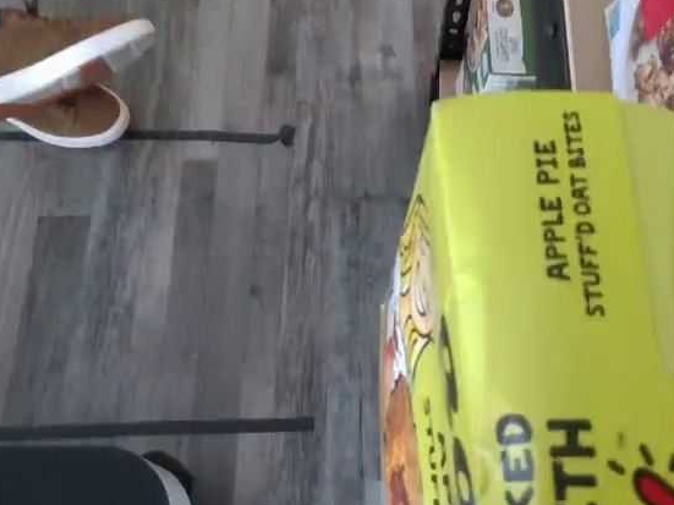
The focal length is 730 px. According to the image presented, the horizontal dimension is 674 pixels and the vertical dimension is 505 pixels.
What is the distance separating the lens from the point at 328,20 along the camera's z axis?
1.291 meters

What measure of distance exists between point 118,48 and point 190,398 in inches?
20.15

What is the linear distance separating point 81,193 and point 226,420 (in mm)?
431

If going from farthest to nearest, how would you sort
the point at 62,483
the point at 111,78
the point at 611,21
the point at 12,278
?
the point at 111,78, the point at 12,278, the point at 62,483, the point at 611,21

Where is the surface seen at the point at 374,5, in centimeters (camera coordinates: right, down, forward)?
(6.7, -43.1, 130.1)

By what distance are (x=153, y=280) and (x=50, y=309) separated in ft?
0.492

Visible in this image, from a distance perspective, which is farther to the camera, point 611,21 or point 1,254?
point 1,254

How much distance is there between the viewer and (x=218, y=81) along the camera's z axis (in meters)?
1.247

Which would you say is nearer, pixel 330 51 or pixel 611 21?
pixel 611 21

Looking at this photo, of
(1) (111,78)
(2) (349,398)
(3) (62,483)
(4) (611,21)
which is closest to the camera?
(4) (611,21)

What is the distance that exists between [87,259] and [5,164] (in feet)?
0.734

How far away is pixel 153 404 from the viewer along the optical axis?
3.376ft

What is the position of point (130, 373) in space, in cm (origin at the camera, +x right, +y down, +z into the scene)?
(-29.0, 17.0, 104.8)

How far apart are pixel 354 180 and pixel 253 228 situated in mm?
174

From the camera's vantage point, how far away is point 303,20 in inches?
50.91

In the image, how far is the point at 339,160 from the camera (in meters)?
1.176

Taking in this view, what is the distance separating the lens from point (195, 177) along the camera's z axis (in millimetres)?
1173

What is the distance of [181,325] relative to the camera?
42.28 inches

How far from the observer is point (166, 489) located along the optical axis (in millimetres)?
670

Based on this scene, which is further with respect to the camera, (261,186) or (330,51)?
(330,51)

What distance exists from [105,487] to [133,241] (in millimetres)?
532

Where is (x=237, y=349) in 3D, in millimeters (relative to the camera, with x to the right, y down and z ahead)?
(-141, 138, 1056)

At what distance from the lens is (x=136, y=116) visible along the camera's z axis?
1224 millimetres
